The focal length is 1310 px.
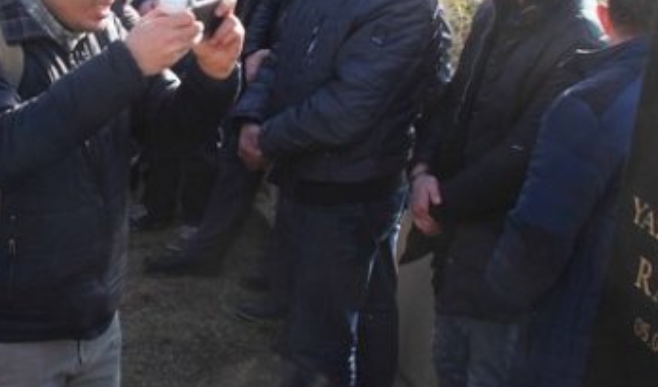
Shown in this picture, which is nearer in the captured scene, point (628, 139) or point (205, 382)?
point (628, 139)

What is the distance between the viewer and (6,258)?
116 inches

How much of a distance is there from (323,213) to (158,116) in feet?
4.34

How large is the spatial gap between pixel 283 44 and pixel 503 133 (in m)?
0.89

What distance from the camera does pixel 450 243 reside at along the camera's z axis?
4.22m

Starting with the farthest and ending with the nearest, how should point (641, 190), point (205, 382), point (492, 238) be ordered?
1. point (205, 382)
2. point (492, 238)
3. point (641, 190)

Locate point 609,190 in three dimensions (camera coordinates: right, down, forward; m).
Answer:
(0.71, -0.01, 3.53)

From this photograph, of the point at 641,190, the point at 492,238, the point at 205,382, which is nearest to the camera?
the point at 641,190

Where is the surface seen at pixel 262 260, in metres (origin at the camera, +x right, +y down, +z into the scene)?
(-0.34, 0.34, 6.66)

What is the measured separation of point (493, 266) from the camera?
370 cm

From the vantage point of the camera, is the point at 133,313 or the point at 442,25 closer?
the point at 442,25

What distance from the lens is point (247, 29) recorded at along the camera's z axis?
5.69 m

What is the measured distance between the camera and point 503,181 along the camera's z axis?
13.0 feet

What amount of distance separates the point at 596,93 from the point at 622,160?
180 millimetres

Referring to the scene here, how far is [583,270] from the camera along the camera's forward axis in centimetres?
360

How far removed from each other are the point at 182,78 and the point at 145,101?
11 cm

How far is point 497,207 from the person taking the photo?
13.2 feet

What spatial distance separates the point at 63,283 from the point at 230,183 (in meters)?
3.43

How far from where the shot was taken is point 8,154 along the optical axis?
2.72m

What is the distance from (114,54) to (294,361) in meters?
2.11

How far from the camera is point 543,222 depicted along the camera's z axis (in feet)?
11.6

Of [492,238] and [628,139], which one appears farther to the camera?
[492,238]

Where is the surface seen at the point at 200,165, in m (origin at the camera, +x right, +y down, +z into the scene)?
(-0.64, -0.14, 6.58)
